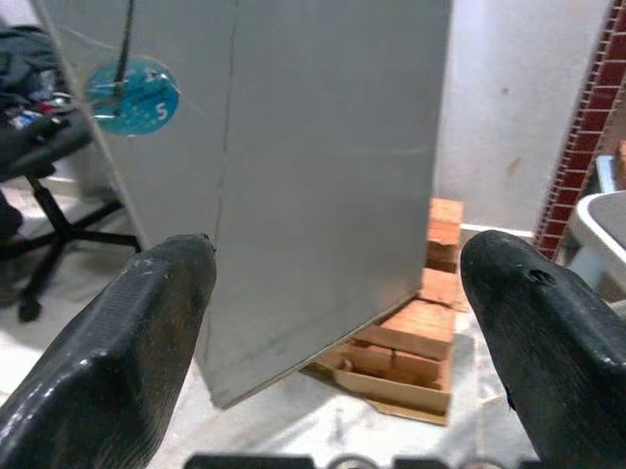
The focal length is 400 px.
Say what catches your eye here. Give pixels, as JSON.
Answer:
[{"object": "fridge door", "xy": [313, 147]}]

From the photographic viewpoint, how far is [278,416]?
0.85 meters

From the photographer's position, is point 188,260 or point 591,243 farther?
point 591,243

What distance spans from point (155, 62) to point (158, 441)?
34.1cm

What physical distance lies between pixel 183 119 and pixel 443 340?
0.62 metres

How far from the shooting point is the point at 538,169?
3.281 ft

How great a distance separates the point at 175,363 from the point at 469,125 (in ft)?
3.44

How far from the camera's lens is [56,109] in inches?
43.21

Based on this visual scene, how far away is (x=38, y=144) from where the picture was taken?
992mm

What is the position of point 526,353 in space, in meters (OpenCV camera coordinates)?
(0.039, 0.022, 0.074)

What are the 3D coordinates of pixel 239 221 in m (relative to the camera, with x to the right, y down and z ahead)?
(-0.088, -0.017, 0.464)

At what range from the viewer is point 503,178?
1.04 meters

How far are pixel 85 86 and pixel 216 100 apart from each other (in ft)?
0.37

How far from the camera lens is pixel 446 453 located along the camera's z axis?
0.77 m

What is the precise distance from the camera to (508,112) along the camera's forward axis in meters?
0.95

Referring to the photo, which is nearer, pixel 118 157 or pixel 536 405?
pixel 536 405

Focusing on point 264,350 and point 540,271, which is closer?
point 540,271

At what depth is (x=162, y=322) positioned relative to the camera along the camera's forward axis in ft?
0.23
